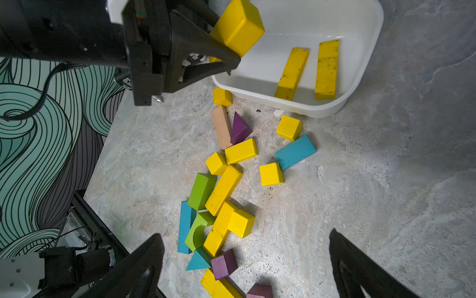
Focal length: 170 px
**I'm the arm. In my wrist camera, how far is the bright yellow wooden block at (238, 25) above or below where I'm pointing?**
Up by 4.4 inches

**lateral delta fingertips to the bright yellow wooden block at (238, 25)**
Left by 0.2 inches

**How far must the end effector move forward until its tips are level with the bright yellow wooden block at (238, 25)?**
Around 4.9 inches

